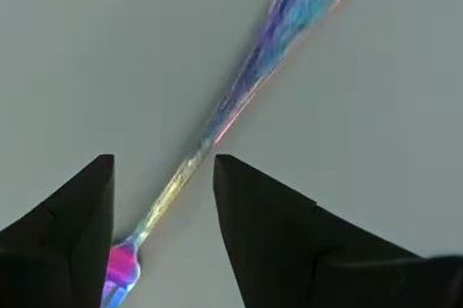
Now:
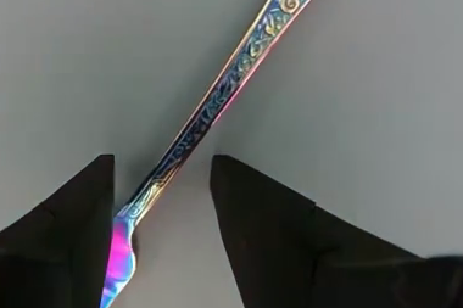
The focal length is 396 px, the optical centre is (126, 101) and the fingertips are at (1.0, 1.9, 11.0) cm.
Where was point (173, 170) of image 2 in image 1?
[174, 193]
